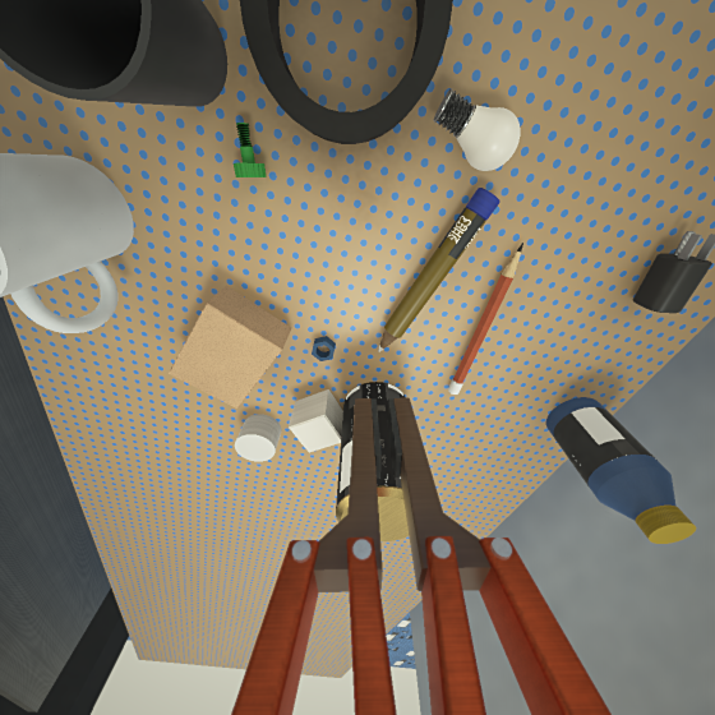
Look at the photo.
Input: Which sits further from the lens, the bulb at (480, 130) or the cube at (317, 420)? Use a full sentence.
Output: Of the cube at (317, 420) and the bulb at (480, 130), the one farther from the camera is the cube.
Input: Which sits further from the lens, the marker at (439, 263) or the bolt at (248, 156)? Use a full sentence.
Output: Of the bolt at (248, 156) and the marker at (439, 263), the one farther from the camera is the marker.
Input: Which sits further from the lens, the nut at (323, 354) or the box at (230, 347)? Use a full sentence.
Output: Of the box at (230, 347) and the nut at (323, 354), the one farther from the camera is the nut.
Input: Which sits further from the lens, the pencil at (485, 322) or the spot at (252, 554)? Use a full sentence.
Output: Of the spot at (252, 554) and the pencil at (485, 322), the one farther from the camera is the spot at (252, 554).
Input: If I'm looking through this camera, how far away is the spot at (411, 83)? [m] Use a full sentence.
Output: The camera sees the spot at (411, 83) at a depth of 0.158 meters.
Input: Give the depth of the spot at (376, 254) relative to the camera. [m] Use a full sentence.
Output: In this image, the depth of the spot at (376, 254) is roughly 0.229 meters.
